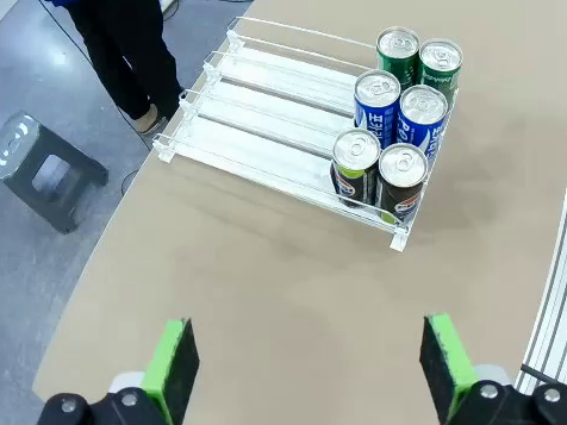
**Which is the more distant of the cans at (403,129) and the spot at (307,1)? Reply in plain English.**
Between the spot at (307,1) and the cans at (403,129), the one that lies farther from the camera is the spot at (307,1).

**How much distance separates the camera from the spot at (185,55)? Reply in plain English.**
The spot at (185,55) has a depth from the camera of 189.5 cm.

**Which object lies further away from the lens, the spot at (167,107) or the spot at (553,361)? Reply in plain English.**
From the camera's viewpoint, the farther of the spot at (167,107) and the spot at (553,361) is the spot at (167,107).

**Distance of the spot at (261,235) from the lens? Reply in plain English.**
Measured from the camera, the spot at (261,235) is 55.9 cm away.

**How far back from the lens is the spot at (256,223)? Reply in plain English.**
The camera sees the spot at (256,223) at a depth of 56.7 cm.

